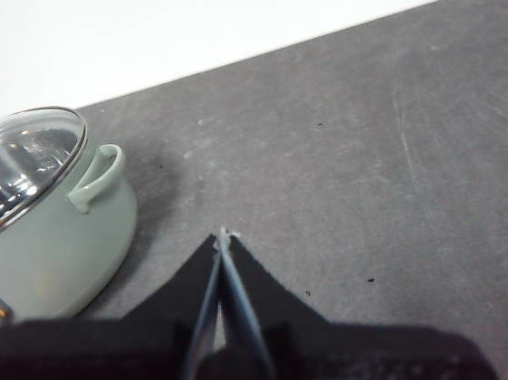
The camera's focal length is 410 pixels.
From the middle of the image, which direction, left or right, should a sideways sweep go so that it meets the pot seen at (x=32, y=202) on its way to the border?
(A) left (B) right
A
Should the camera swing left or right to carry the pot seen at (x=32, y=202) away from the centre of the view?
(A) left (B) right
B
